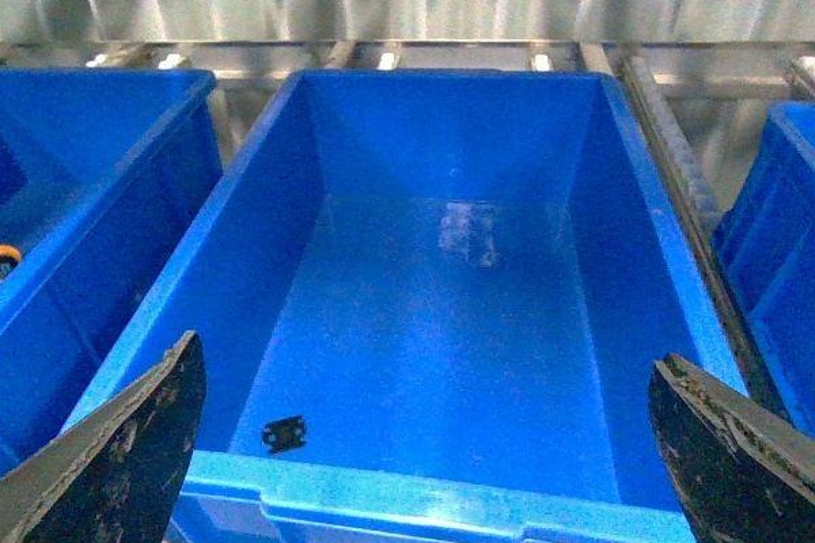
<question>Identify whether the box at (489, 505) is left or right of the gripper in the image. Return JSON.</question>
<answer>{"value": "right"}</answer>
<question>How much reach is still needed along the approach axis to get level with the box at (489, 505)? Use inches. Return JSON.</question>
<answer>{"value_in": 2.8}</answer>
